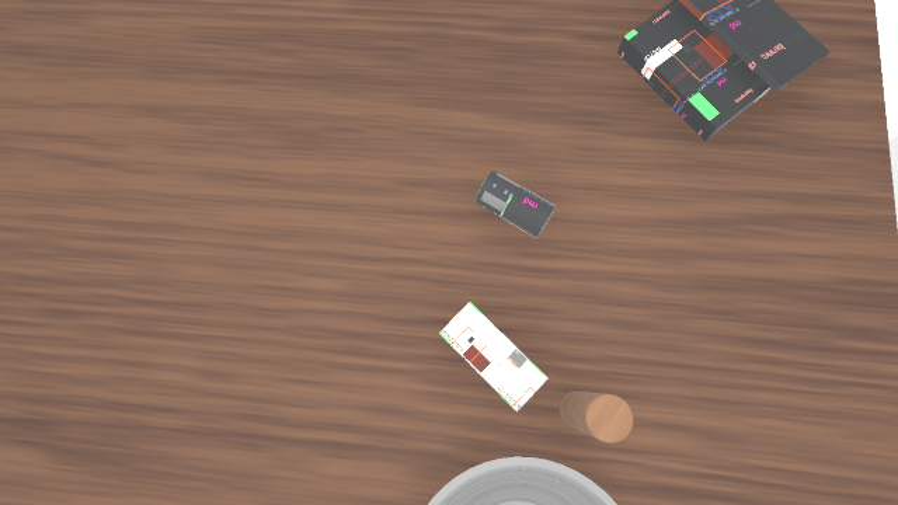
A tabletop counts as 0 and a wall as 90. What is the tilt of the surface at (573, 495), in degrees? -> 56
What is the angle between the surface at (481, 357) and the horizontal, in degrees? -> 0
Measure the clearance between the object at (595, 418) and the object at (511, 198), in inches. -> 4
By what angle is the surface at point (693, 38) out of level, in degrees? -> 0
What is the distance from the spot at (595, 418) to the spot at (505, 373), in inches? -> 3
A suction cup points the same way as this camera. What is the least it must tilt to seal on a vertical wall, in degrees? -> 76
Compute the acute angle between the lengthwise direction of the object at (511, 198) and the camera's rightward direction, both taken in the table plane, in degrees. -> 33
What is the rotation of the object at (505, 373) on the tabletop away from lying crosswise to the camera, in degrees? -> 45
